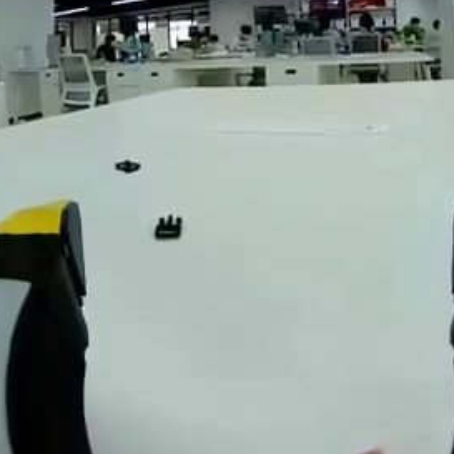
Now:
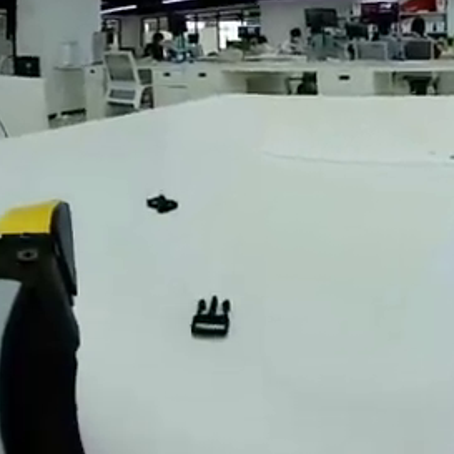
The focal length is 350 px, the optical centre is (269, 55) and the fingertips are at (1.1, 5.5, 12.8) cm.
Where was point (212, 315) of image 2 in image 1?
[169, 228]
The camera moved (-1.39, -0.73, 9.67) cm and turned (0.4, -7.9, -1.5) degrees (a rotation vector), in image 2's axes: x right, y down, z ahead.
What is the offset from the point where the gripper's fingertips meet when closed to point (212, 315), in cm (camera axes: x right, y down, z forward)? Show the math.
Same point in image 1: (169, 228)
Lens distortion: too large to triangulate
Depth by eye ≈ 15.6 cm
Right of the camera ≈ -3.3 cm
Down from the camera ≈ 14.7 cm
From the fingertips = (right, down, depth) - fingertips = (-3.3, 14.7, 15.6) - (1.1, 5.5, 12.8) = (-4.4, 9.2, 2.8) cm
Is that point where the fingertips would close? no
